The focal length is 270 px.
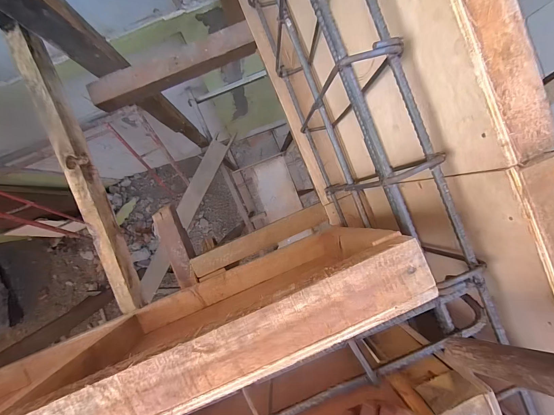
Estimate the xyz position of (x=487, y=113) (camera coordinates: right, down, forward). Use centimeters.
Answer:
(21.2, -9.5, 28.2)

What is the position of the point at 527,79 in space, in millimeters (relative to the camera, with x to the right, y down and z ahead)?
(252, -128, 284)

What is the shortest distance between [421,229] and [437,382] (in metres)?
0.252

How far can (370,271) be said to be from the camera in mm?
275

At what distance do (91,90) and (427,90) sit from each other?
70.2cm

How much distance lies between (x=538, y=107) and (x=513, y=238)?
0.139 metres

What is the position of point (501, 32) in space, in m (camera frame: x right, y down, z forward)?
(0.222, -0.173, 0.280)

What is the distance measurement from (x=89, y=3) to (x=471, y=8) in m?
1.035

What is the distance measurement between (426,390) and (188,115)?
1.699 meters

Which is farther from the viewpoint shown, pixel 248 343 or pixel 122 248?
pixel 122 248

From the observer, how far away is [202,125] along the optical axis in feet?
5.518

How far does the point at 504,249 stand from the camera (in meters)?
0.327

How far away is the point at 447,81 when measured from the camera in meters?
0.313

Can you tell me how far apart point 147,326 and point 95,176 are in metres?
0.373

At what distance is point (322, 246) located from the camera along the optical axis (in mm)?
640

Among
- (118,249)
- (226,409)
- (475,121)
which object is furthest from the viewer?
(118,249)

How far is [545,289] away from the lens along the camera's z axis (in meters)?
0.295

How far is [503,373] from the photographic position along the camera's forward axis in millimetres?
222

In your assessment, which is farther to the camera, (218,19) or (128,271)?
(218,19)

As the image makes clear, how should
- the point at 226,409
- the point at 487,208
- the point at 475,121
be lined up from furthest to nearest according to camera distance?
the point at 226,409, the point at 487,208, the point at 475,121

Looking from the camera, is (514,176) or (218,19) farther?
(218,19)

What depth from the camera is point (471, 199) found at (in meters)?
0.345

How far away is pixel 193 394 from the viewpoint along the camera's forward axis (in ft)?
0.879
